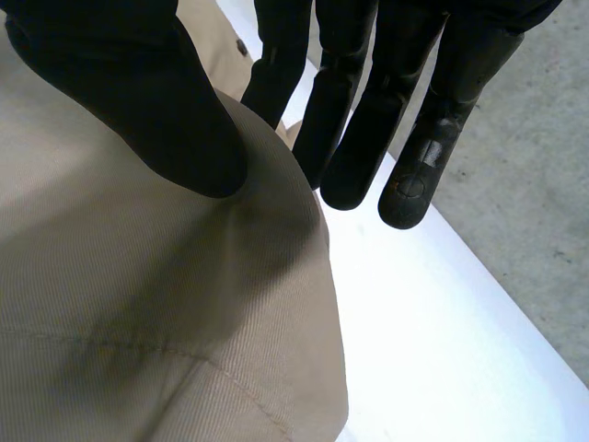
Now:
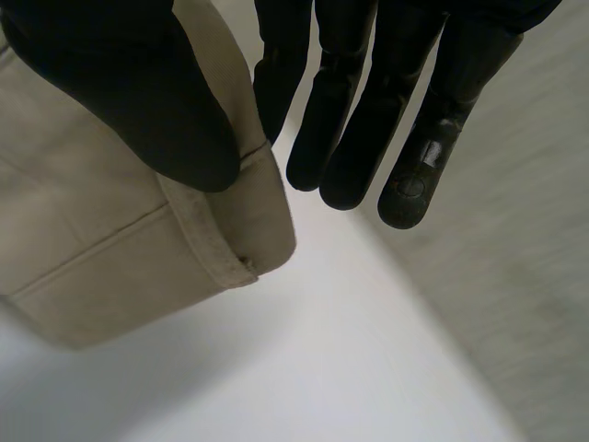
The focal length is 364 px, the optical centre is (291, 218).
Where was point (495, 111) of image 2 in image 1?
[525, 51]
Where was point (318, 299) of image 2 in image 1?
[381, 225]
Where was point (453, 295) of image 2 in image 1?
[485, 226]
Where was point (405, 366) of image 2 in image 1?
[453, 281]
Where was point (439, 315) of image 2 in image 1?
[473, 246]
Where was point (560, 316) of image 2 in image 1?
[586, 236]
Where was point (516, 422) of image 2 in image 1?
[545, 333]
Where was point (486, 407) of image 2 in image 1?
[519, 320]
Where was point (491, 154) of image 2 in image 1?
[521, 92]
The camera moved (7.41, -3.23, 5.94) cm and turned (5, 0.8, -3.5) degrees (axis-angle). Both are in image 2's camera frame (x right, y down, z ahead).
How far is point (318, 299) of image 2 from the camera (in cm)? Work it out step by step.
Same point in image 1: (381, 225)
Lens distortion: small
Without the rotation = (381, 225) rotated by (-5, -0.8, 3.5) degrees = (375, 262)
Shift in x = 375 − 318 = 57 px
Pixels from centre = 375 − 291 = 84 px
Depth = (focal length × move right − pixels from centre × move ahead) ÷ shift = (364 × 7.41 − 84 × 5.94) ÷ 57 = (2697.24 − 498.96) ÷ 57 = 2198.28 ÷ 57 = 38.6 cm
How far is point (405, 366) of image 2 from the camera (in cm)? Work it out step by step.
Same point in image 1: (453, 281)
Lens distortion: small
Without the rotation = (453, 281) rotated by (-5, -0.8, 3.5) degrees = (445, 324)
Shift in y = 324 − 366 = -42 px
Pixels from centre = 324 − 218 = 106 px
Depth = (focal length × move down − pixels from centre × move ahead) ÷ shift = (364 × (-3.23) − 106 × 5.94) ÷ (-42) = (-1175.72 − 629.64) ÷ (-42) = -1805.36 ÷ (-42) = 43.0 cm
